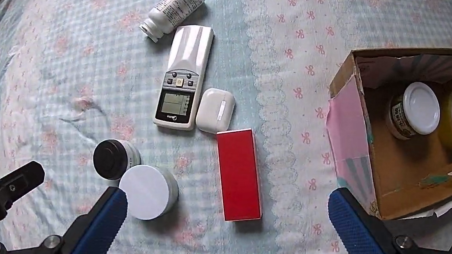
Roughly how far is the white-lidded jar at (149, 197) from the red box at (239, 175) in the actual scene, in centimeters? Close to 11.2 cm.
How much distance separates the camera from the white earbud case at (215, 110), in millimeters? Roughly 307 mm from the viewpoint.
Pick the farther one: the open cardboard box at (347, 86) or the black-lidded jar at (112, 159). I think the black-lidded jar.
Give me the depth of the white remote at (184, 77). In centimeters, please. I'd estimate 32.3 cm.
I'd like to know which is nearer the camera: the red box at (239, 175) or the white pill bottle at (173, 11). The red box sits closer.
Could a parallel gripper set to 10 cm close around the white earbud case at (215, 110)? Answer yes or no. Yes
